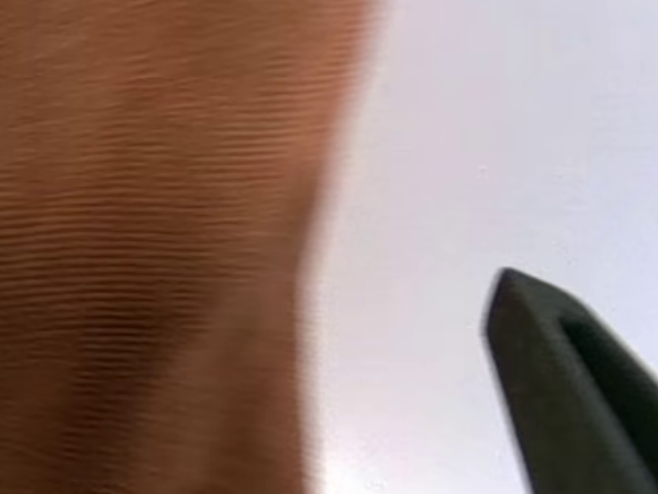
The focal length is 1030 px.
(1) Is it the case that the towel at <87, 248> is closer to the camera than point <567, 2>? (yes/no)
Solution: Yes
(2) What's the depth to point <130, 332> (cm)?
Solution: About 16.1 centimeters
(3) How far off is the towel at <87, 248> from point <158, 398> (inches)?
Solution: About 1.1 inches
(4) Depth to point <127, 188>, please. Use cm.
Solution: About 16.1 centimeters
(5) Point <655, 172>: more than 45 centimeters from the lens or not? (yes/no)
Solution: No
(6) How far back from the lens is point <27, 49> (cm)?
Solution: About 15.4 centimeters
